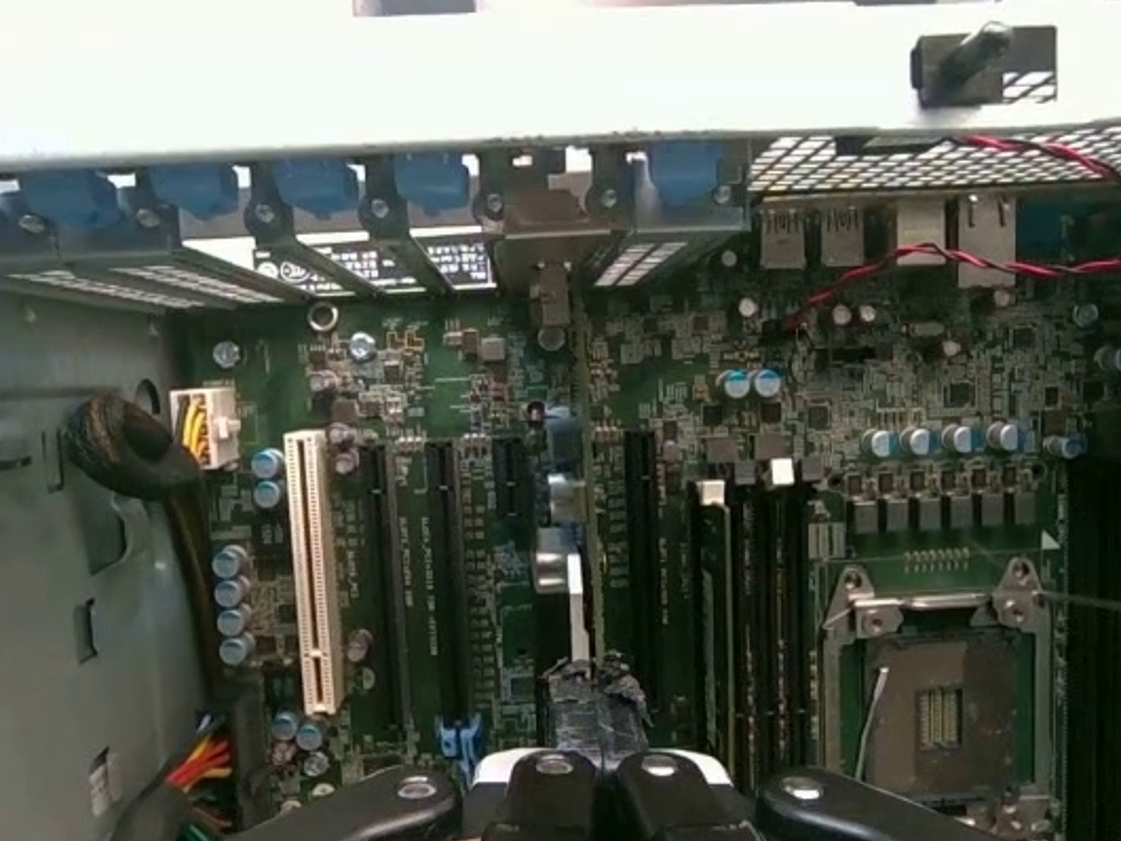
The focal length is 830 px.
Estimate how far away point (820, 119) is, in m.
0.109
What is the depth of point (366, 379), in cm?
25.8
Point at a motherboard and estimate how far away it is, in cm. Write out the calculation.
Location: (737, 478)
Endpoints: (215, 530), (1074, 525)
Span in the image = √((1074 − 215)² + (530 − 525)²) = 859 px
Physical span ≈ 27.6 cm
Distance from the camera = focal length × physical span / span in the image = 830 × 27.6 / 859 = 26.7 cm
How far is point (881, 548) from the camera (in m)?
0.267
